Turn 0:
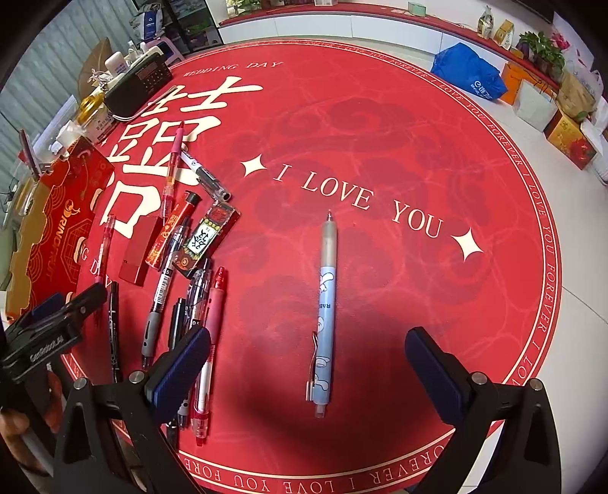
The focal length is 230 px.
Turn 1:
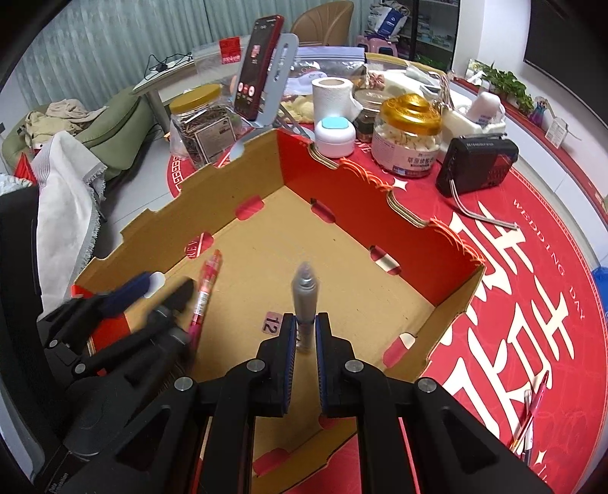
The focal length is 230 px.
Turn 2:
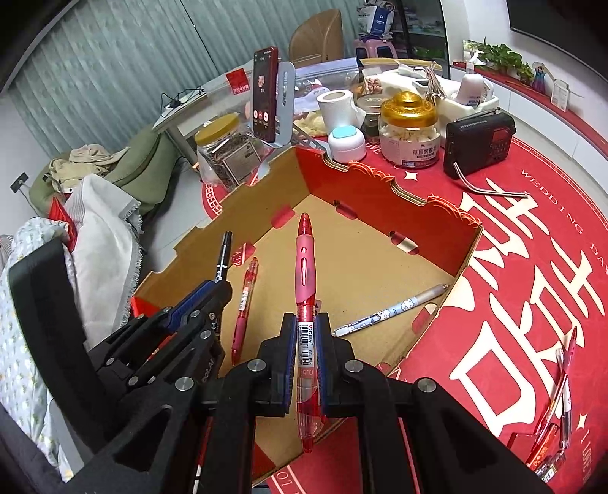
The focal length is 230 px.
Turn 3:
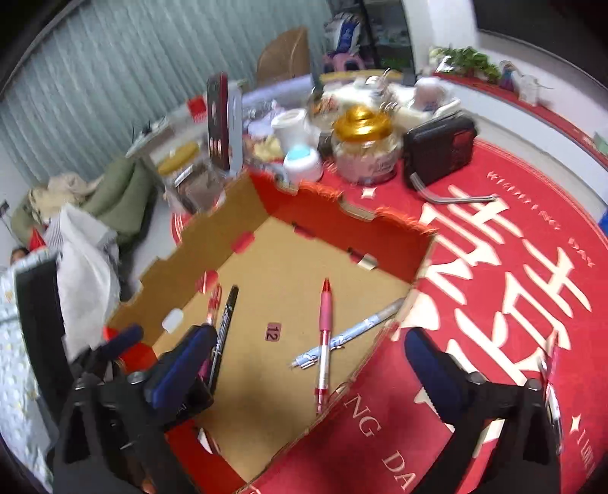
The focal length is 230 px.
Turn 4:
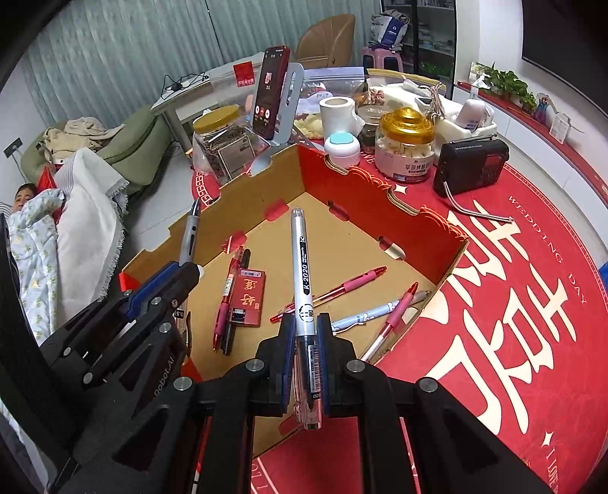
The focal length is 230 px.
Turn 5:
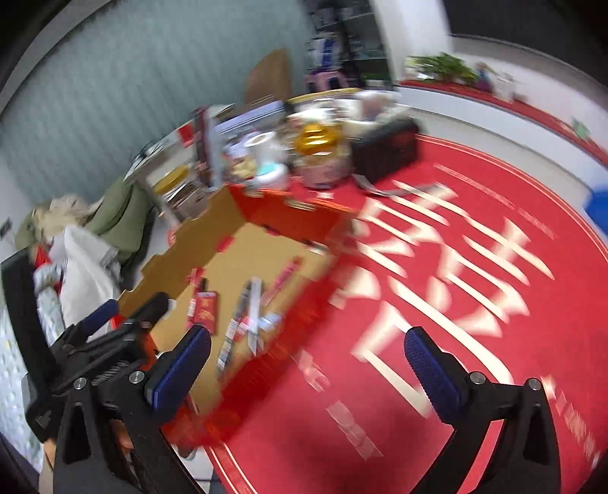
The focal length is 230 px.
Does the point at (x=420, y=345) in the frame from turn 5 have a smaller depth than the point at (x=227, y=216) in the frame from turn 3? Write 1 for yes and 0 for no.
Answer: 1
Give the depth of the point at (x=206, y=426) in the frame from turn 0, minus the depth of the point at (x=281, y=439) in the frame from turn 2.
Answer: -5.0 centimetres
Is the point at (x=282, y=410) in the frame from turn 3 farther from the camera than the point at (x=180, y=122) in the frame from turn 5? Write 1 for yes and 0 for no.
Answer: 0
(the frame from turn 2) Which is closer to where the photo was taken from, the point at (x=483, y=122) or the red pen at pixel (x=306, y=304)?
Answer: The red pen at pixel (x=306, y=304)
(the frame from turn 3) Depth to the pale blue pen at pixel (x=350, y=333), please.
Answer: 21.0 centimetres
